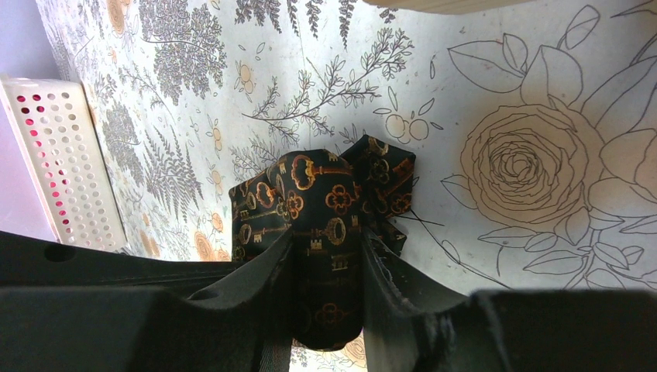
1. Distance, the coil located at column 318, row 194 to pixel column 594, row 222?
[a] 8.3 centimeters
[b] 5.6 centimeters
[a]
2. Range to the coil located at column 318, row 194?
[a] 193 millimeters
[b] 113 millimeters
[b]
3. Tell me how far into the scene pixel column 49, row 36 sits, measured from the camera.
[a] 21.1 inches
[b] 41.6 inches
[a]
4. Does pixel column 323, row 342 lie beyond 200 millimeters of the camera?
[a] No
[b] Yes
[a]
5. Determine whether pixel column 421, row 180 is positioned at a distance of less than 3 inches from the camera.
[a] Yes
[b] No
[b]
